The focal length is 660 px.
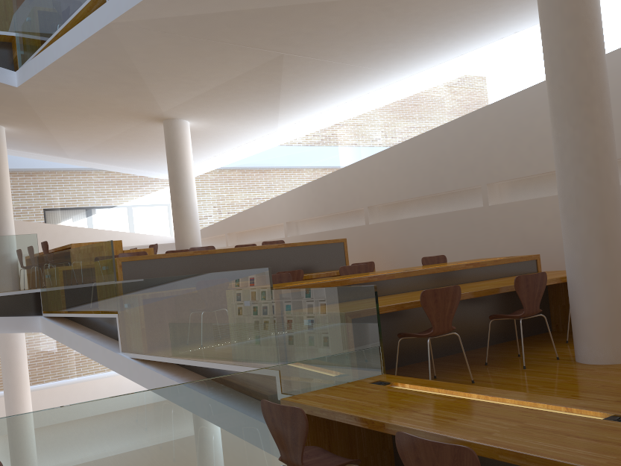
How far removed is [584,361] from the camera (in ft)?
16.1

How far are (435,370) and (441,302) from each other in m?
0.93

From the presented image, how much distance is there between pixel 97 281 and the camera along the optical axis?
24.5ft

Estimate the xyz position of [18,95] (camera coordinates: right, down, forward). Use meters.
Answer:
(-4.23, -1.99, 9.51)

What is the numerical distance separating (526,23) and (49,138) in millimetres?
8673

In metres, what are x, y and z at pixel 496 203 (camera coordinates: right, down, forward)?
(2.23, -0.35, 8.00)

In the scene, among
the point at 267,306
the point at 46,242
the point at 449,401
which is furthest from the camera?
the point at 46,242

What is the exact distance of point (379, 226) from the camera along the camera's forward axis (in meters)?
9.52

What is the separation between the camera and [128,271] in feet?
23.6

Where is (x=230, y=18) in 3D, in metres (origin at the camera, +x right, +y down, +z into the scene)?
(-0.80, -2.16, 6.69)

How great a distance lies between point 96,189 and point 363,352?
11.6 meters

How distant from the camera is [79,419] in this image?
10.2ft

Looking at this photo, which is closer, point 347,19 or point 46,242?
point 347,19

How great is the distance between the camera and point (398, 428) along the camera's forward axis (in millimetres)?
2816

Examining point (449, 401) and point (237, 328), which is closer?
point (449, 401)

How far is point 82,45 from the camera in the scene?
24.1ft

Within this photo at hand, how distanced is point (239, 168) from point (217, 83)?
13.7ft

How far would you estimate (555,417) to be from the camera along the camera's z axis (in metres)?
2.71

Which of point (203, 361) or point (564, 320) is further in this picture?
point (564, 320)

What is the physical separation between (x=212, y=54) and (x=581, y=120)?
4.38 meters

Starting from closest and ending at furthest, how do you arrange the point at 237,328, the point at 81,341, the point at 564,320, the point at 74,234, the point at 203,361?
the point at 237,328, the point at 203,361, the point at 564,320, the point at 81,341, the point at 74,234

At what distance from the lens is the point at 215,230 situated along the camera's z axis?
13695mm

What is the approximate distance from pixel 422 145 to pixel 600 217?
4109mm
